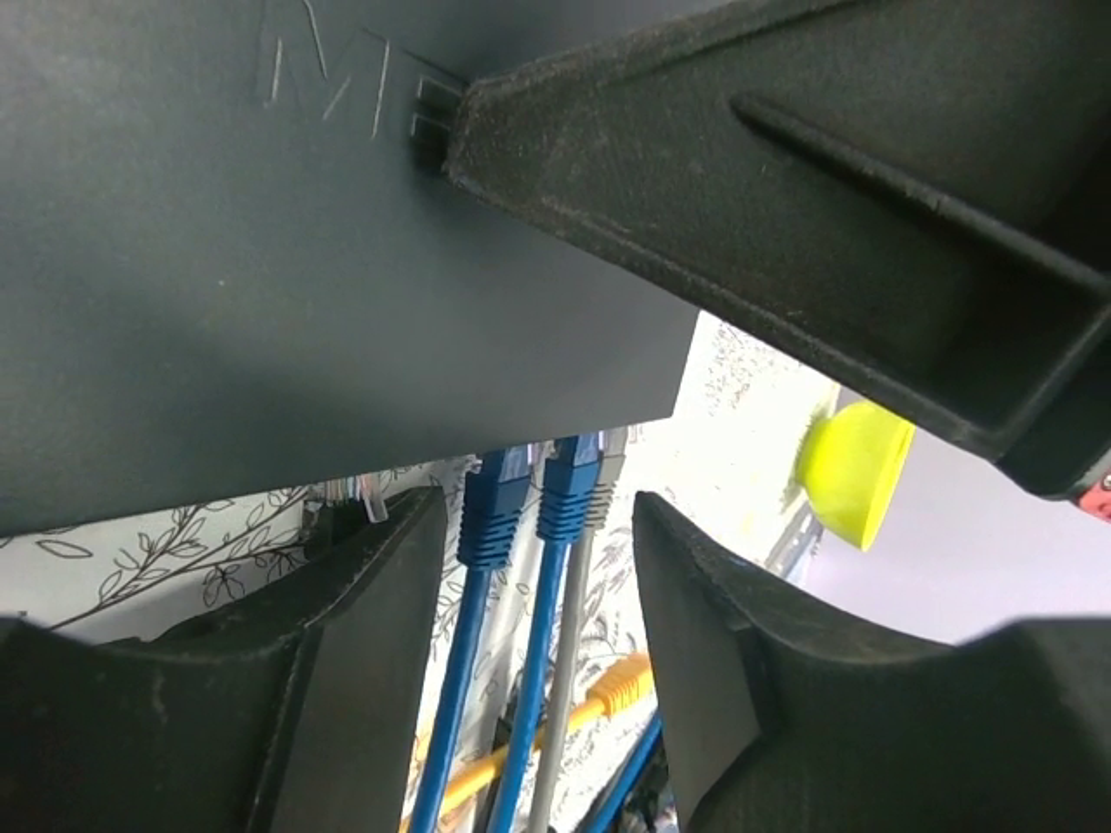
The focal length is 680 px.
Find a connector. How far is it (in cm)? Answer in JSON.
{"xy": [495, 493], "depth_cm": 14.2}
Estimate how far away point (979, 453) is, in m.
0.09
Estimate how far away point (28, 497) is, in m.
0.06
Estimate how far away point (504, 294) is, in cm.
10.8
